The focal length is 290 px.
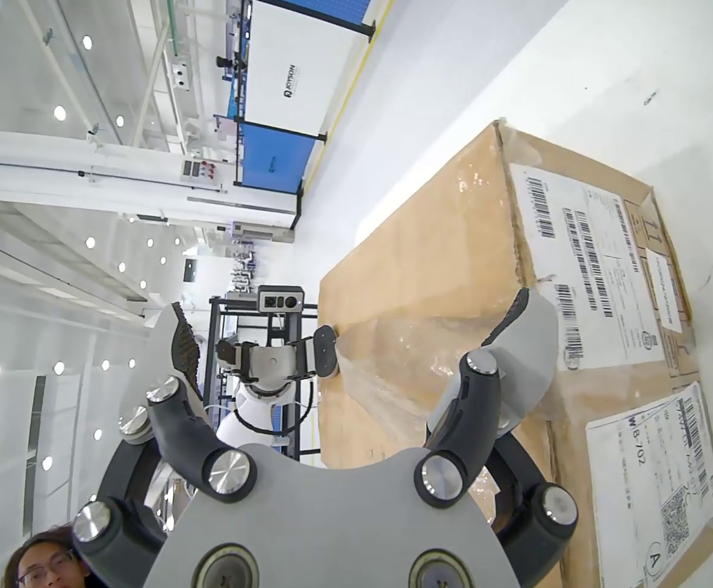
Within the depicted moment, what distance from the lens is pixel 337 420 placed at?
332mm

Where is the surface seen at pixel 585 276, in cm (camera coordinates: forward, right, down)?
(14.1, 11.3, -0.8)

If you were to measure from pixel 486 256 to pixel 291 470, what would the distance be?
4.99 inches

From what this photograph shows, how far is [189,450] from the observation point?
0.064m

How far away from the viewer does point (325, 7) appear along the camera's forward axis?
219.9 cm

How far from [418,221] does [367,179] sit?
248.5 cm

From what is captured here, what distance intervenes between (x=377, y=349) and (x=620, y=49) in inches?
12.82

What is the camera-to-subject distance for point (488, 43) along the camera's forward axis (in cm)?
122.2

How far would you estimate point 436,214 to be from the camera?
0.183 meters

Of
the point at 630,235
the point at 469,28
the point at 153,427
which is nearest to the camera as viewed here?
the point at 153,427

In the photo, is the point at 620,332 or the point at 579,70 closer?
the point at 620,332

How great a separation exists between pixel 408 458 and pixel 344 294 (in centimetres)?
27.7

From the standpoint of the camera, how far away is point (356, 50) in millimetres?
2625

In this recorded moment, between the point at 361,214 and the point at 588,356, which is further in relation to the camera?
the point at 361,214

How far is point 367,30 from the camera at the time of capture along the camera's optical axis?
240.1 cm

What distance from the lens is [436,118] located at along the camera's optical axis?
1589mm

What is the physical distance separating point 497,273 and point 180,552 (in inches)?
5.63

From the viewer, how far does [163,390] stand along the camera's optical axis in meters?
0.079

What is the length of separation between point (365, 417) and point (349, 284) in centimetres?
13.5

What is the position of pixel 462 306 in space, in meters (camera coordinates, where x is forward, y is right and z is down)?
(0.159, 0.056, 0.007)

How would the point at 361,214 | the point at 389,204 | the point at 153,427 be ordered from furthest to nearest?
the point at 361,214
the point at 389,204
the point at 153,427

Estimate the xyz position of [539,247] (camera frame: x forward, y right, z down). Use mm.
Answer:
(134, 86, -22)

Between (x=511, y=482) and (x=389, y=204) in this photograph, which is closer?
(x=511, y=482)
